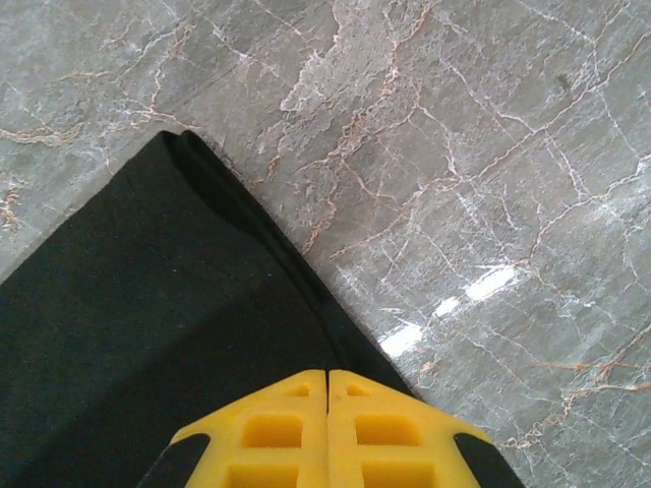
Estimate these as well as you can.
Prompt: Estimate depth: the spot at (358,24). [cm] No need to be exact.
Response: Roughly 12 cm

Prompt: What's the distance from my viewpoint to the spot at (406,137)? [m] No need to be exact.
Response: Roughly 0.13 m

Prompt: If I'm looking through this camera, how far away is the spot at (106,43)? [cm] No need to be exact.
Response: Roughly 12 cm

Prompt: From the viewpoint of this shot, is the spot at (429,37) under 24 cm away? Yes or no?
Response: Yes

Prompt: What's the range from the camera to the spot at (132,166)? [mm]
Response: Roughly 129 mm

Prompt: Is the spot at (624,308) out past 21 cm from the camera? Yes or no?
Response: No

